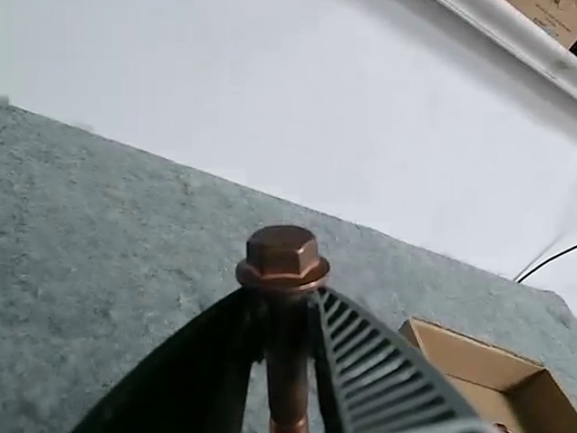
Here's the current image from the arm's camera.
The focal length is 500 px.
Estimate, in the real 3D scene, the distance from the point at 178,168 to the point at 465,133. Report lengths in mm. Somewhere around 320 millimetres.
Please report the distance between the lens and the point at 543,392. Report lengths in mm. It's roughly 418 millimetres from the lens.
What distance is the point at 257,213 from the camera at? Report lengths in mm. The point at 257,213 sits about 497 millimetres away.
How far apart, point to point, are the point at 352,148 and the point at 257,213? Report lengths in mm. Best guess: 129 millimetres.
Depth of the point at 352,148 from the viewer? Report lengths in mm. 540 millimetres or so.
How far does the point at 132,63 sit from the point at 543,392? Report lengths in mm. Just about 442 millimetres.
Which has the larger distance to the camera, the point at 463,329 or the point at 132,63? I'd go with the point at 463,329.
